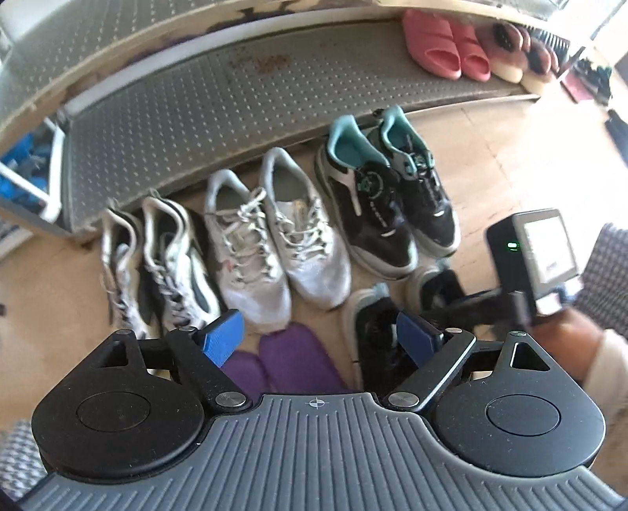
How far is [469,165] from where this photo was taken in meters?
0.550

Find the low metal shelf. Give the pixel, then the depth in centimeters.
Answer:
(196,105), 45.8 centimeters

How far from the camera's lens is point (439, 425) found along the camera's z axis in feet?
0.173

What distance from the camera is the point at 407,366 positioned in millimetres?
355

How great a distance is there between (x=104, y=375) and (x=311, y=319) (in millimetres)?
398

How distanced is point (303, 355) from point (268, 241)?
0.173m

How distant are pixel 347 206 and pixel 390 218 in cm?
6.7

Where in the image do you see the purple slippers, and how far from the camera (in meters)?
(294, 358), 0.415 meters

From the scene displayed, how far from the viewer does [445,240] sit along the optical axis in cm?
44.2

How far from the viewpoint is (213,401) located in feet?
0.202

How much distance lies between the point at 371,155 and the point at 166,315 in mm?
381

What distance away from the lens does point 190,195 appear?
0.455 metres

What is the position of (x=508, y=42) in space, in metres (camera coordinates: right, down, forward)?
(0.461, -0.506, 0.475)

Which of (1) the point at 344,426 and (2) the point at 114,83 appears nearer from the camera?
(1) the point at 344,426

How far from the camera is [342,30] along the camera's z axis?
534 mm

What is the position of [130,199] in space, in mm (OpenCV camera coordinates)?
(-316, -84, 413)

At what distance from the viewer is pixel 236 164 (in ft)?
1.454

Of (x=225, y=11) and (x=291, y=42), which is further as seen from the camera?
(x=291, y=42)

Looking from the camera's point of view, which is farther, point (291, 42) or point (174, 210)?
point (291, 42)
